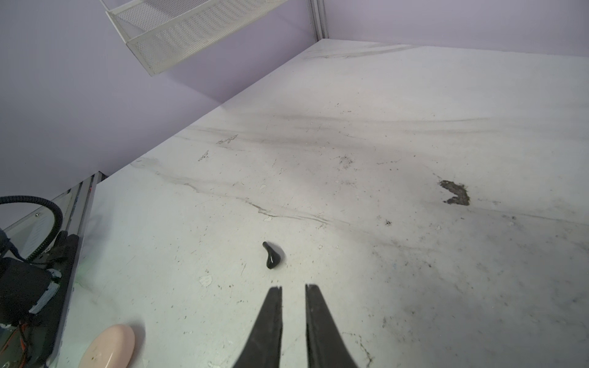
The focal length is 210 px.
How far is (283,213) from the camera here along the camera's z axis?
258 mm

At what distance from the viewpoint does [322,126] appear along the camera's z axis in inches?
13.70

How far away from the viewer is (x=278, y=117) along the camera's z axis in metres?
0.412

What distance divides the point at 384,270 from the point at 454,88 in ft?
0.929

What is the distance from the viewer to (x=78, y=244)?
352 millimetres

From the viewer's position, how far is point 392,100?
13.18 inches

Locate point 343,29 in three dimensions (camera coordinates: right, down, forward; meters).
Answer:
(0.151, -0.402, 0.591)

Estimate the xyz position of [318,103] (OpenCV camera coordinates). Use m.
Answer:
(0.054, -0.138, 0.400)

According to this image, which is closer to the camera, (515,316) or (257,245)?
(515,316)

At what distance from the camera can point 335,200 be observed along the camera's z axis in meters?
0.247

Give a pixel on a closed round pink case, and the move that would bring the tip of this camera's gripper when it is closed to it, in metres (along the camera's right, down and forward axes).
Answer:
[108,345], offset (-0.177, 0.099, 0.104)

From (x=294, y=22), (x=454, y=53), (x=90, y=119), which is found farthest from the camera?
(x=294, y=22)

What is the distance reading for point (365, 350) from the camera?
15.5 cm

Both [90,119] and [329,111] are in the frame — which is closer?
[329,111]

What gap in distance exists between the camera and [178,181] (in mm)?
380

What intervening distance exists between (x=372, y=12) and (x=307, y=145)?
0.402m

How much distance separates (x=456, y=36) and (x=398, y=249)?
1.395 ft

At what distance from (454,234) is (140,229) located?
408 mm
